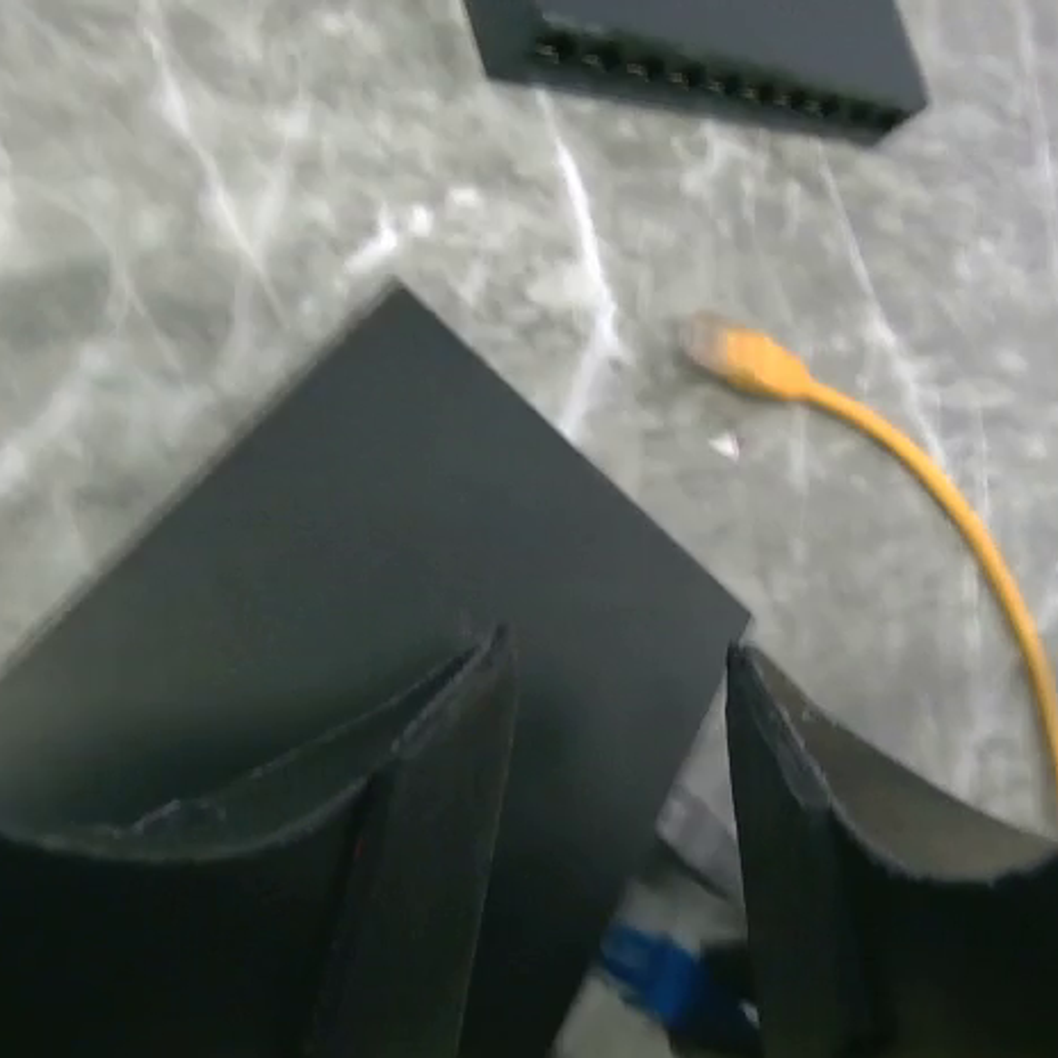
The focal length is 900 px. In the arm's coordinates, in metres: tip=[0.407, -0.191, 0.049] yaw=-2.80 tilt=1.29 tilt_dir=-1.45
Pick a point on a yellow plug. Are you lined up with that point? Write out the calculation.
Yellow plug: pixel (737, 354)
Spot straight below the gripper: (561, 675)
Offset right in the image: about 0.057 m
Offset up in the image: about 0.095 m
Image right, in the arm's axes = (cos(yaw), sin(yaw)) = (cos(-2.80), sin(-2.80)) = (-0.942, -0.335)
Image up, in the arm's axes = (-sin(yaw), cos(yaw)) = (0.335, -0.942)
Move = offset right * image right + offset up * image up = 0.057 * (-0.942, -0.335) + 0.095 * (0.335, -0.942) = (-0.022, -0.109) m
Goal = tip + move = (0.407, -0.191) + (-0.022, -0.109) = (0.385, -0.300) m
Distance to move = sqrt((-0.022)^2 + (-0.109)^2) = 0.111 m
Lined up (within 0.02 m)? 0.111 >= 0.02, so no
